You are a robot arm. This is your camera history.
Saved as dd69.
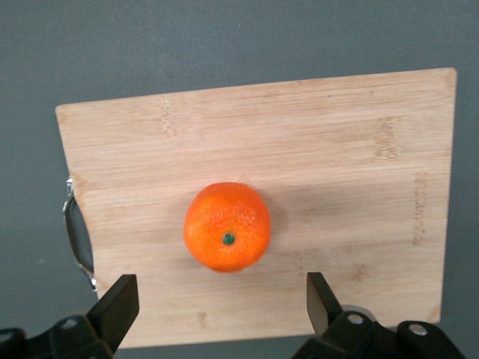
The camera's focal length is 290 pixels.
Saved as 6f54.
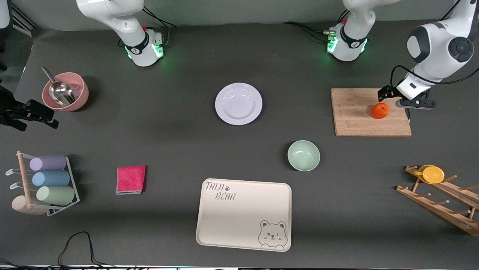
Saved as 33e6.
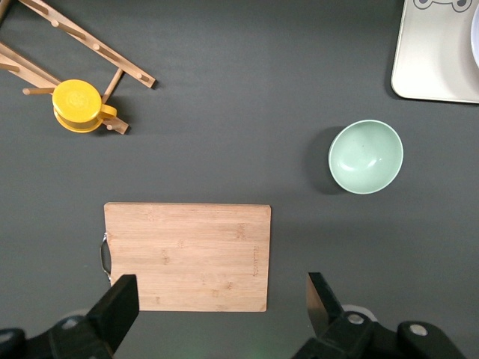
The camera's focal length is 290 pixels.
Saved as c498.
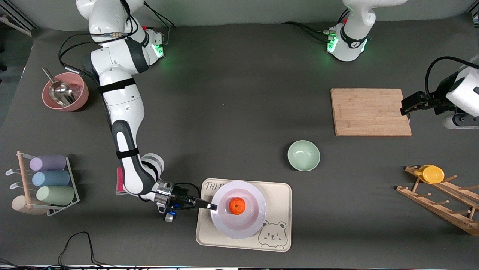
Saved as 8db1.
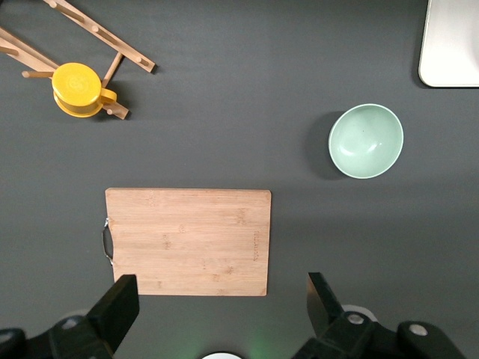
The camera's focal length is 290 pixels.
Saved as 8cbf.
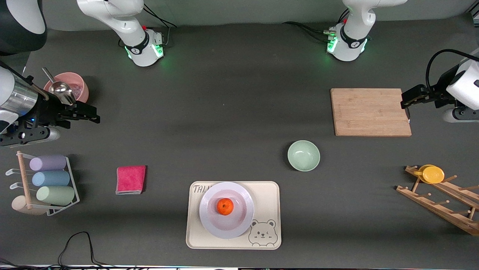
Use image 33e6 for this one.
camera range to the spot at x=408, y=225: 0.605 m.
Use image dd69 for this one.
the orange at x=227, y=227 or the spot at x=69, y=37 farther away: The spot at x=69, y=37.
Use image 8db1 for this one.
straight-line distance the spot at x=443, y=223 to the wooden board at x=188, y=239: 0.547 m.
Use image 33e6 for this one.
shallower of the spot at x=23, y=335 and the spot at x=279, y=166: The spot at x=23, y=335.
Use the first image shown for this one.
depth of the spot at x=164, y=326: 0.284 m.
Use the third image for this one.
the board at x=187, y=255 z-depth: 0.597 m.
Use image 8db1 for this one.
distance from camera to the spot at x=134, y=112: 0.553 m.
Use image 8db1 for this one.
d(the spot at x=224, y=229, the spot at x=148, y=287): 0.215 m.
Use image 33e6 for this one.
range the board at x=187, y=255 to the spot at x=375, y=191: 0.388 m.
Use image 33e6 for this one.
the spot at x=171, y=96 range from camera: 0.542 m.
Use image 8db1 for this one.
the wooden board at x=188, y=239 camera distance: 0.603 m.
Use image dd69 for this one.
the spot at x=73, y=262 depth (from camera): 0.281 m.
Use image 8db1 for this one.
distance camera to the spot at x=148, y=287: 0.630 m.
